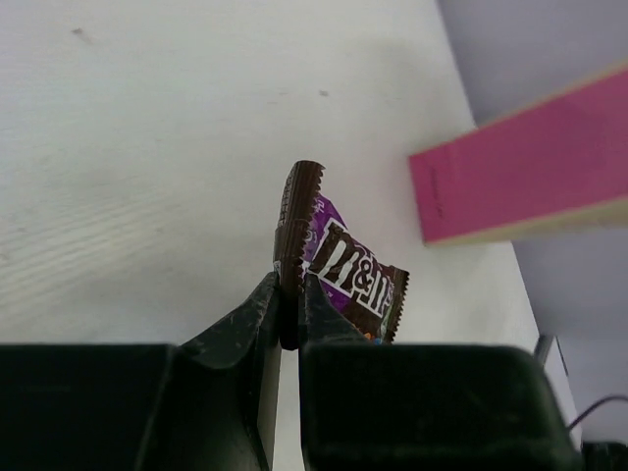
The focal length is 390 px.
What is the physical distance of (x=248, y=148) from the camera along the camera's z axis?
28.4cm

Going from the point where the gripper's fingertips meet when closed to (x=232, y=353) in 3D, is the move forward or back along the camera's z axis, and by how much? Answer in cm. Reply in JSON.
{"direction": "back", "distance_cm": 7.6}

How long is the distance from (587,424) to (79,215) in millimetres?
995

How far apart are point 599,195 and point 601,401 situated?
0.639 metres

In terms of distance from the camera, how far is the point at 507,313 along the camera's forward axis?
23.75 inches

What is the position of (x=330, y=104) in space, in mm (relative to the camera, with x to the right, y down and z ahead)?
(22, -128, 365)

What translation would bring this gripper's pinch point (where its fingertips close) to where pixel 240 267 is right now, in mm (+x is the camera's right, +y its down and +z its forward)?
(-39, 2, 112)

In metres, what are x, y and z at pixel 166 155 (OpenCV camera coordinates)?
(-0.086, -0.051, 0.236)

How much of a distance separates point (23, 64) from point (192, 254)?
128 millimetres

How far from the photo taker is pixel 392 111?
0.449 metres

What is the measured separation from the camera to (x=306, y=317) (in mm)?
97

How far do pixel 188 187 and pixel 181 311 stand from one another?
0.077 metres

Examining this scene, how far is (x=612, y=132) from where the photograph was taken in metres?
0.323

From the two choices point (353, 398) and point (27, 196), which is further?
point (27, 196)

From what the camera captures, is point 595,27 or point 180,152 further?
point 595,27

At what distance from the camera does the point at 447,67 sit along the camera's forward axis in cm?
60.8

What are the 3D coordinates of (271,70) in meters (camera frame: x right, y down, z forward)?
(-0.029, -0.139, 0.315)

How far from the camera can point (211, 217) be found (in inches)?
9.90

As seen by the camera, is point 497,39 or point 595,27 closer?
point 595,27

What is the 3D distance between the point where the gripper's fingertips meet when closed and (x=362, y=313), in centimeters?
5.1

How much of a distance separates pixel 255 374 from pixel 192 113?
22.4 centimetres

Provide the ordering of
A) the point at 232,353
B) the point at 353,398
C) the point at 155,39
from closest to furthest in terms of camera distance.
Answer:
the point at 353,398 < the point at 232,353 < the point at 155,39

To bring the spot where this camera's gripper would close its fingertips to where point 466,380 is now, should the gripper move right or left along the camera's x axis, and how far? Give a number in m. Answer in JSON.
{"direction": "right", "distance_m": 0.019}

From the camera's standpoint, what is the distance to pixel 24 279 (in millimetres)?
175

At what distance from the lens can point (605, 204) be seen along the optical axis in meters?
0.329

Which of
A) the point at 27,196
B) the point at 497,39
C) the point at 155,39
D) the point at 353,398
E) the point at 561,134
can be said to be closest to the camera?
the point at 353,398

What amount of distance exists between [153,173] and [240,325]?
16.6 centimetres
